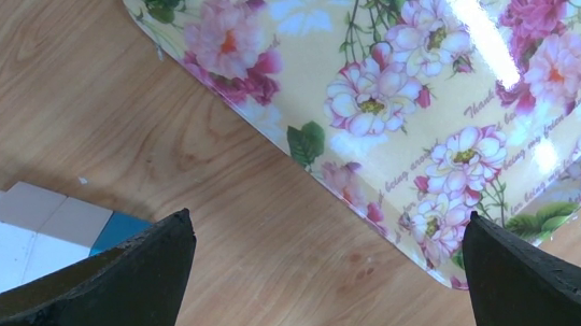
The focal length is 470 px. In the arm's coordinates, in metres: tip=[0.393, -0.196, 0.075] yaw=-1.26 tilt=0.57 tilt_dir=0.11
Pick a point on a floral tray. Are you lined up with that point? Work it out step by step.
Floral tray: at (465, 51)
Spot straight below the gripper: (314, 175)
Error right in the image ≈ 0.064 m
Error up in the image ≈ 0.049 m
Image right, in the arm's axes = (cos(yaw), sin(yaw)) = (cos(-1.26), sin(-1.26)) = (0.306, -0.952)
Image up, in the arm's axes = (-sin(yaw), cos(yaw)) = (0.952, 0.306)
Move = error right * image right + error up * image up = 0.064 * (0.306, -0.952) + 0.049 * (0.952, 0.306) = (0.066, -0.046) m
New position = tip + move = (0.393, -0.196) + (0.066, -0.046) = (0.459, -0.242) m
Distance to move = sqrt(0.066^2 + (-0.046)^2) = 0.080 m
Lined up (within 0.02 m)? 0.080 >= 0.02, so no
